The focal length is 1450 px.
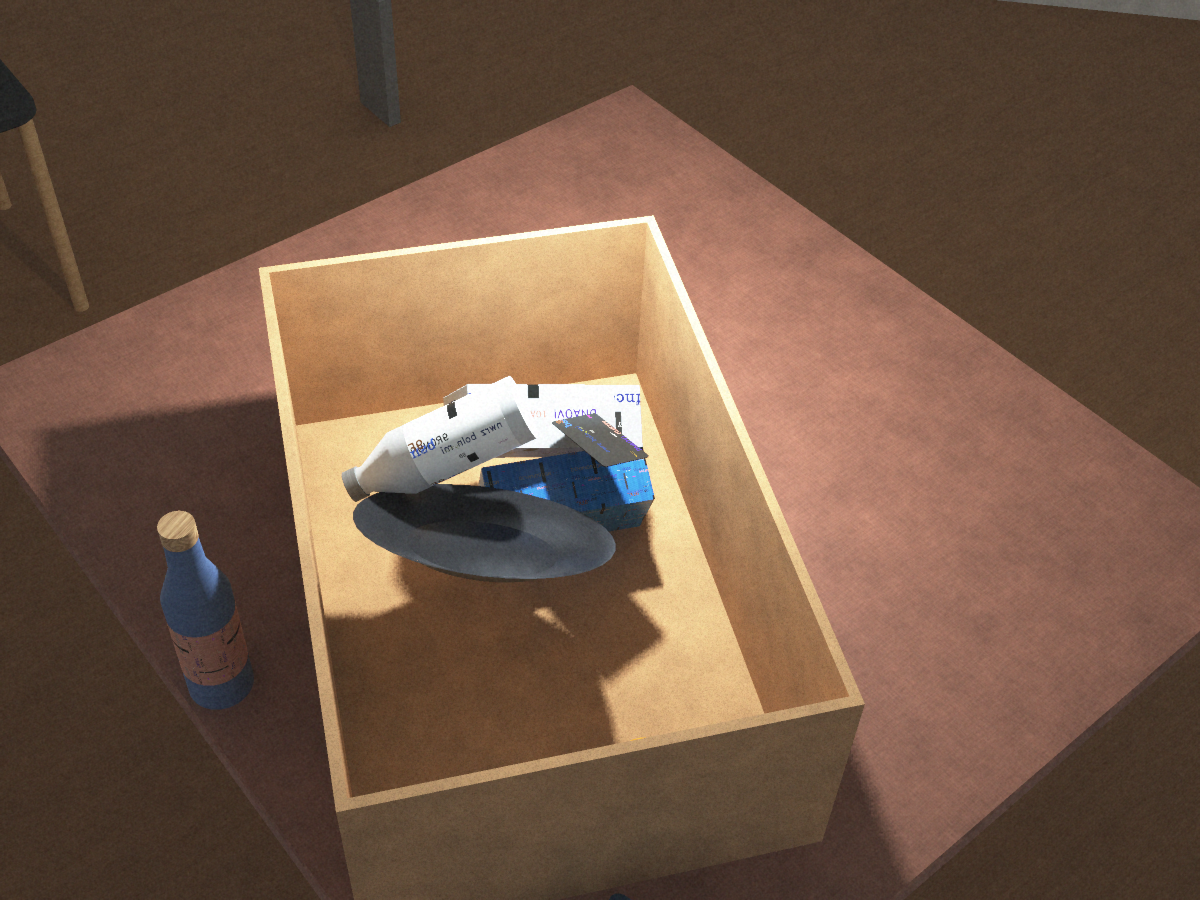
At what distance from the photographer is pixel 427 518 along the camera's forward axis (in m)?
1.320

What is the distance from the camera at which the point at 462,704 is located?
1337 millimetres

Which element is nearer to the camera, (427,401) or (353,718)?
(353,718)

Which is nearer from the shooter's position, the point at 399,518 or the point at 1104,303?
the point at 399,518

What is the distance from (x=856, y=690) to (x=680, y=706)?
0.896 ft

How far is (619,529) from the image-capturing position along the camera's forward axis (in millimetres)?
1483

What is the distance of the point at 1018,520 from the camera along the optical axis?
1515mm

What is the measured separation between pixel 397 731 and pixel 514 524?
21.6 centimetres

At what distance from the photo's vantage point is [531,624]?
4.595 ft

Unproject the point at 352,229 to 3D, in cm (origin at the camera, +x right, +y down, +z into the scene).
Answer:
(-30.8, -27.4, 179.7)

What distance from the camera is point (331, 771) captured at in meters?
1.044

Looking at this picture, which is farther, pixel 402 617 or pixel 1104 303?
pixel 1104 303

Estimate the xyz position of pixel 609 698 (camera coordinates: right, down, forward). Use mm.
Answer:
(9, 231, 1347)

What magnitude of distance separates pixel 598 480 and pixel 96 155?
2.143 meters

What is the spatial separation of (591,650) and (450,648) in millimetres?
134

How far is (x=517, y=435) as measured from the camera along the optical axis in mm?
1289

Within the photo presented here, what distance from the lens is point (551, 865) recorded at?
3.826ft

